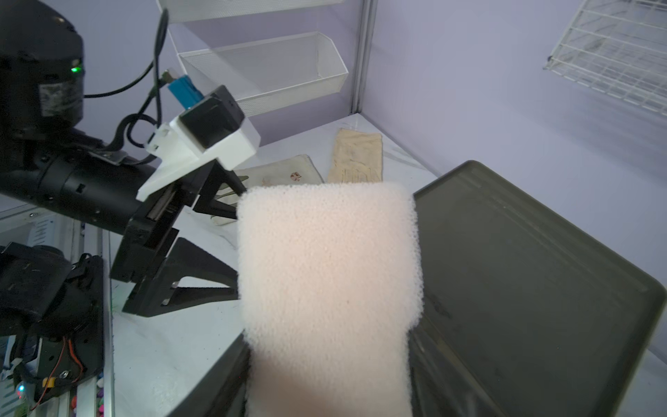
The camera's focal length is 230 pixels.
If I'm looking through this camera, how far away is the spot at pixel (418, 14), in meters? It's about 0.528 meters away.
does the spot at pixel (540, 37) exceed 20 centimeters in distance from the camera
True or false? true
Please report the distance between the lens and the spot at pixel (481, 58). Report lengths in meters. Depth: 0.453 meters.
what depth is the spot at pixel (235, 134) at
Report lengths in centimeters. That's 16.1 centimeters.
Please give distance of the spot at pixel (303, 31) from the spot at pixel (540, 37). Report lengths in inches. Close to 18.5 inches.
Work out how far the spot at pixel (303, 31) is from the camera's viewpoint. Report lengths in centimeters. It's about 57.1 centimeters away.
